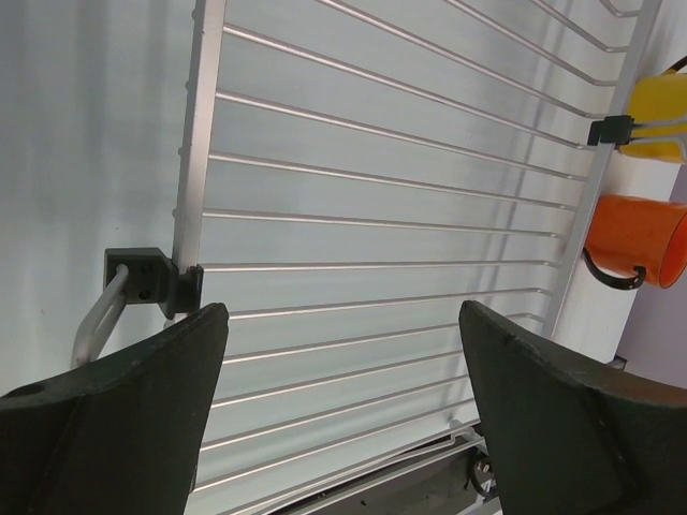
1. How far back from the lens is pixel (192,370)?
11.5 cm
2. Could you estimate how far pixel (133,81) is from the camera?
17.9 cm
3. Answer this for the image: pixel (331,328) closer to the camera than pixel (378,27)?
no
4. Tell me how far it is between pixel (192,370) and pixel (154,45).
14.5 cm
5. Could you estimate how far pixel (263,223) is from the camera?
23.6 cm
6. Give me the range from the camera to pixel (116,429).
7.9 cm
